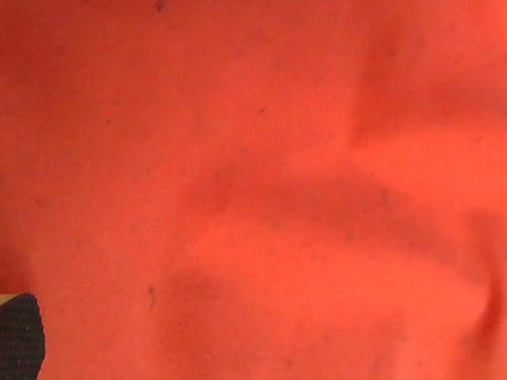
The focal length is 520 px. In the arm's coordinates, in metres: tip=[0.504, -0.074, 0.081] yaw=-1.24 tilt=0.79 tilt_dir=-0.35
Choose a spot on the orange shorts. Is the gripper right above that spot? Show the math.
Orange shorts: pixel (285, 76)
Spot straight below the gripper: (180, 247)
Offset right in the picture ≈ 0.032 m
Offset up in the picture ≈ 0.051 m
Picture right, in the arm's axes = (cos(yaw), sin(yaw)) = (cos(-1.24), sin(-1.24)) = (0.325, -0.946)
Picture up, in the arm's axes = (-sin(yaw), cos(yaw)) = (0.946, 0.325)
Move = offset right × picture right + offset up × picture up = 0.032 × (0.325, -0.946) + 0.051 × (0.946, 0.325) = (0.059, -0.014) m
Target = tip + move = (0.504, -0.074) + (0.059, -0.014) = (0.563, -0.088) m
Length of the move = √(0.059² + (-0.014)²) = 0.061 m
Lined up (within 0.02 m)? 0.061 ≥ 0.02, so no
